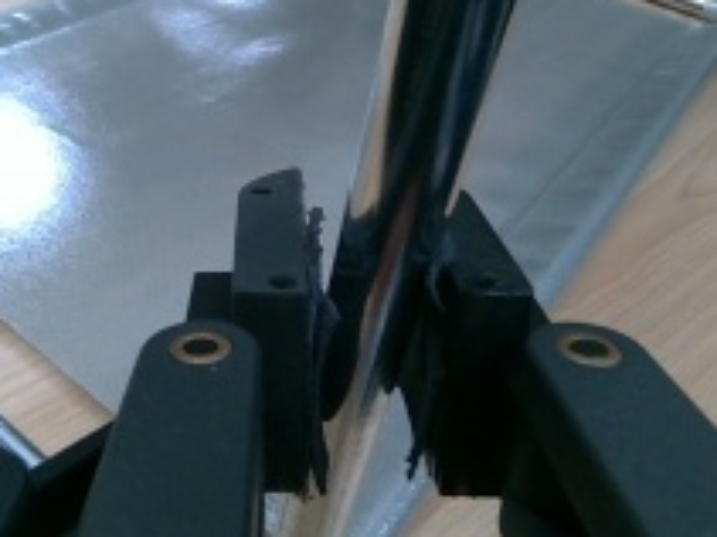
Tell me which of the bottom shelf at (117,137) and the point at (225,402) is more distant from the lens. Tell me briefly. Looks like the bottom shelf at (117,137).
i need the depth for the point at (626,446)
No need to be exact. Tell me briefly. Somewhere near 0.06 m.
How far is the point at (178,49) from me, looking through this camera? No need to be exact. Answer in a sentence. The camera is 0.33 m from the point at (178,49).
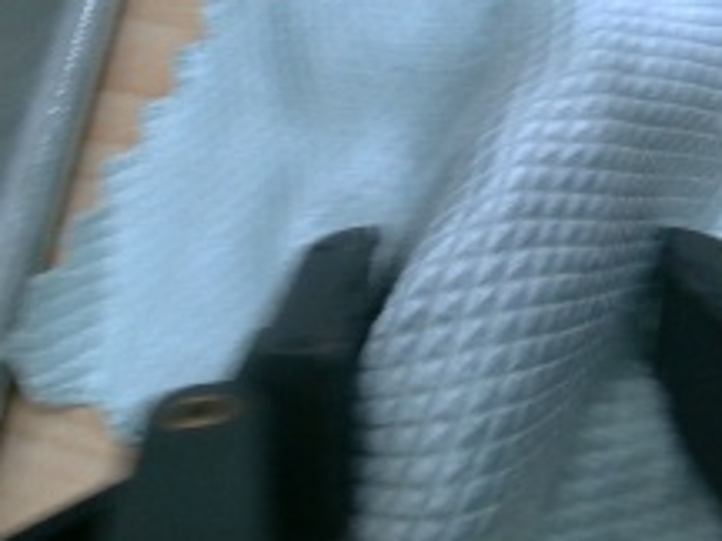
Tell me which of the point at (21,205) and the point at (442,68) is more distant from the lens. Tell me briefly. Looks like the point at (21,205).
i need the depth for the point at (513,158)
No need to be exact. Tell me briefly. Somewhere near 0.08 m.
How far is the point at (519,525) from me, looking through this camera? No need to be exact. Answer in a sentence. The camera is 0.08 m from the point at (519,525).
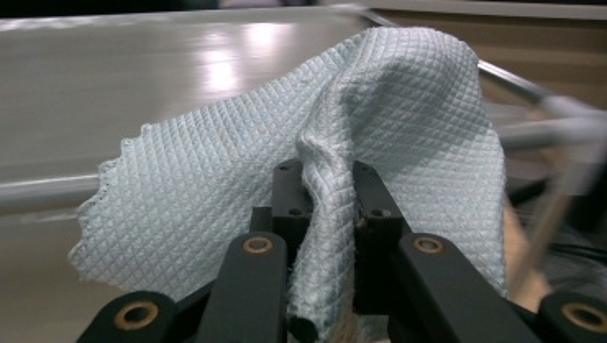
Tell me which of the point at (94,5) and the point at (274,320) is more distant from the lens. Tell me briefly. Looks like the point at (94,5).
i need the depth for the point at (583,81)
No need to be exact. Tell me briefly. Somewhere near 1.41 m.
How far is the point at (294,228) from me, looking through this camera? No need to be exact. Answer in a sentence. The camera is 0.08 m from the point at (294,228).
